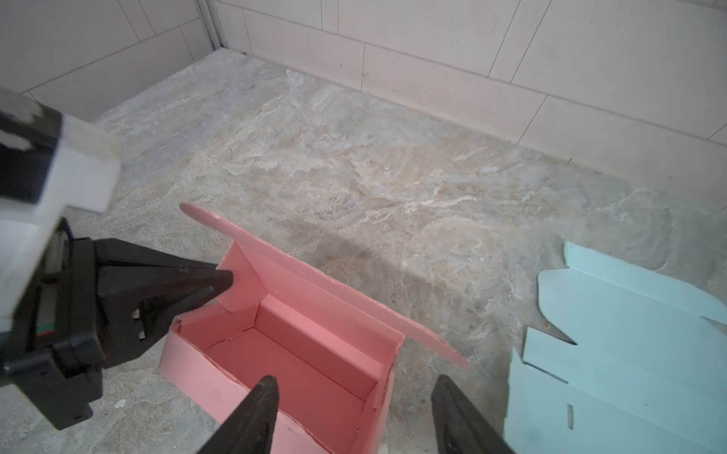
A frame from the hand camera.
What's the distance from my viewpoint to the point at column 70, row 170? 4.0 inches
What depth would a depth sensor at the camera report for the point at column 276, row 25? 22.1 inches
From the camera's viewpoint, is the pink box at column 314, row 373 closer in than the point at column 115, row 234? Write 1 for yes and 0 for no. 1
